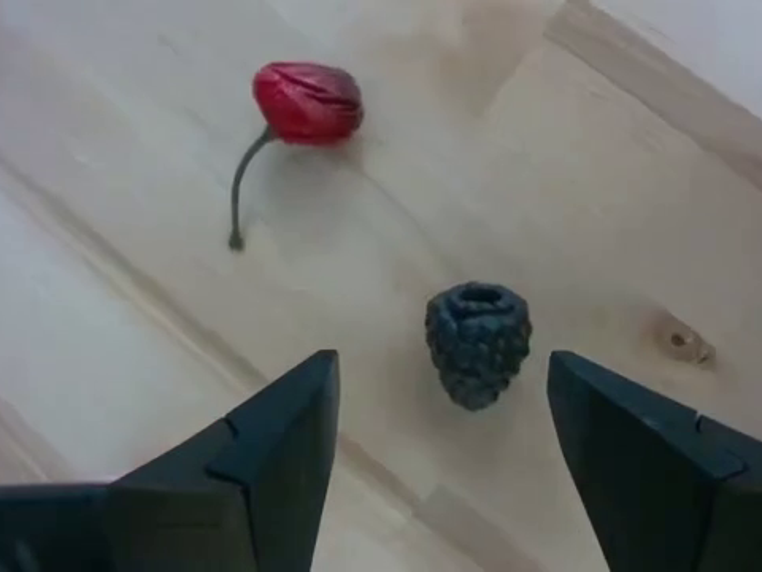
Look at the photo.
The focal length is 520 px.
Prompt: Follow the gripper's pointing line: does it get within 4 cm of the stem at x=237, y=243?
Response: No

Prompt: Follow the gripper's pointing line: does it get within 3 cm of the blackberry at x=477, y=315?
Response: Yes

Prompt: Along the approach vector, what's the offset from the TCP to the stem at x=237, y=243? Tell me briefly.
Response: The gripper's remaining advance to be level with the stem at x=237, y=243 is 3.1 cm.

